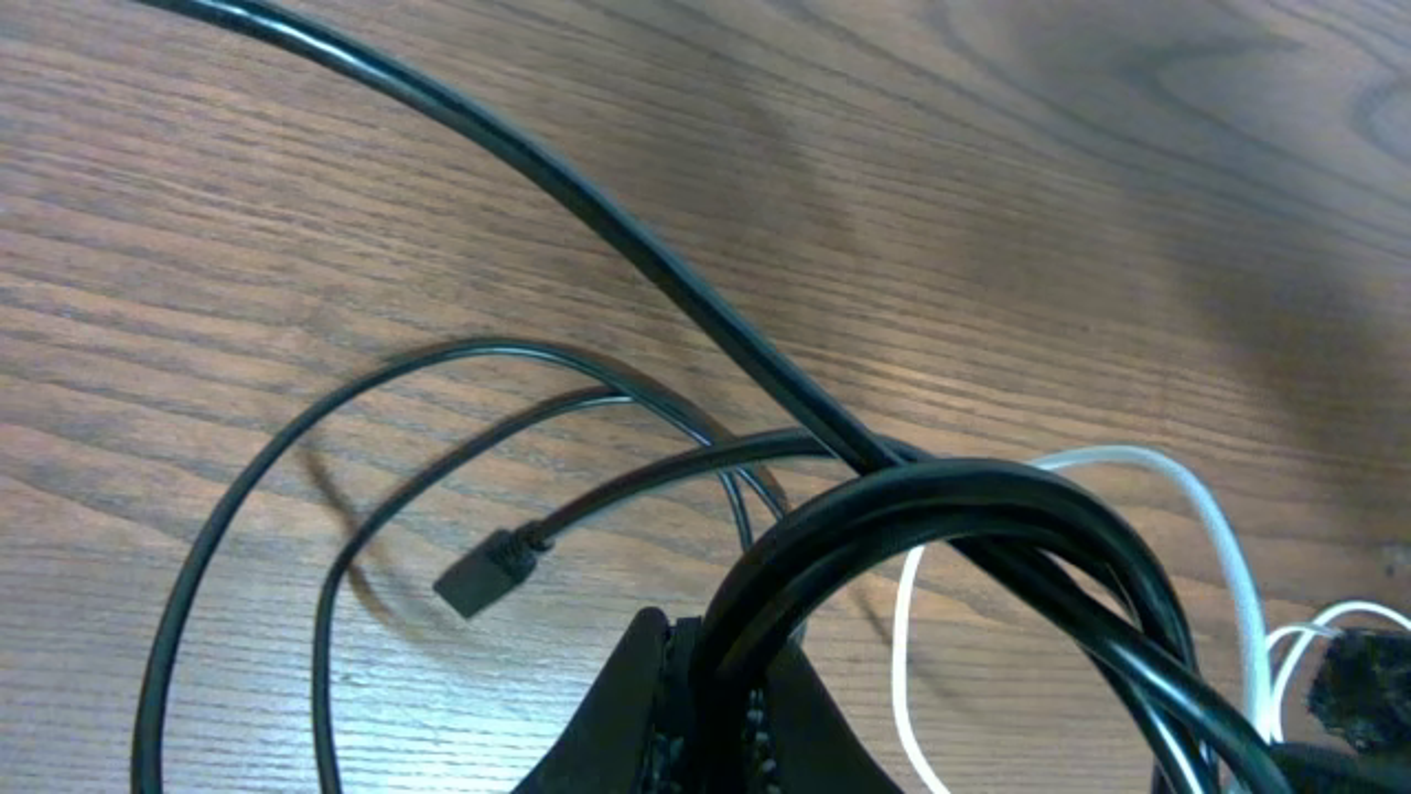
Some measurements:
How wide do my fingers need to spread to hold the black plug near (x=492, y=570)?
1.8 cm.
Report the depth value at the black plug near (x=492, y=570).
22.7 cm.
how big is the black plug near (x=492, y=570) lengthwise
2.9 cm.
